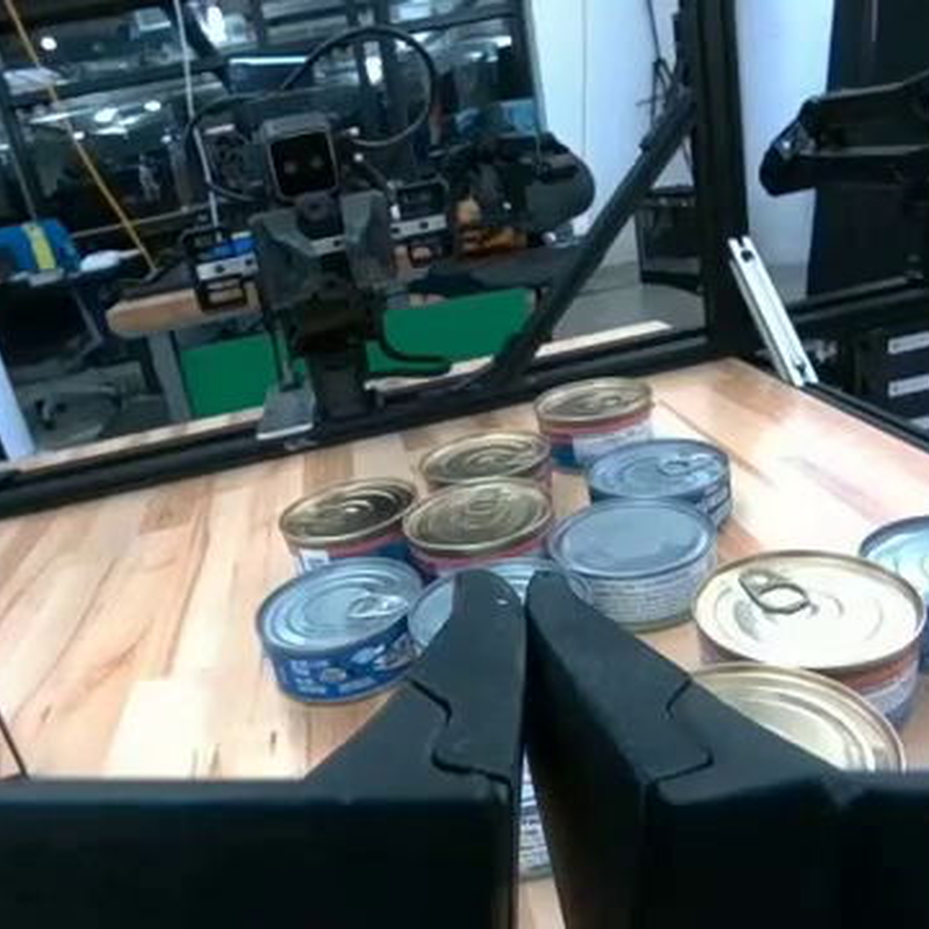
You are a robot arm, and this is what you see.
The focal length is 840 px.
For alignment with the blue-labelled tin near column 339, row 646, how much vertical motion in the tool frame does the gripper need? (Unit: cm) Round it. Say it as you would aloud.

Down: thirteen centimetres.

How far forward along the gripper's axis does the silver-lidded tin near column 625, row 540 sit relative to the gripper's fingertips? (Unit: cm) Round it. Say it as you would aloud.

Twenty-five centimetres.

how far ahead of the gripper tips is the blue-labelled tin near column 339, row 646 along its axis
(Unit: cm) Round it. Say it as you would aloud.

Twenty-one centimetres.

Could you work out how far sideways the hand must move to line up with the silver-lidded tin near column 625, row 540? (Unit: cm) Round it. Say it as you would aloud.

Right: eight centimetres.

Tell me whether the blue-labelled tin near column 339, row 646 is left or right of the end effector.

Left.

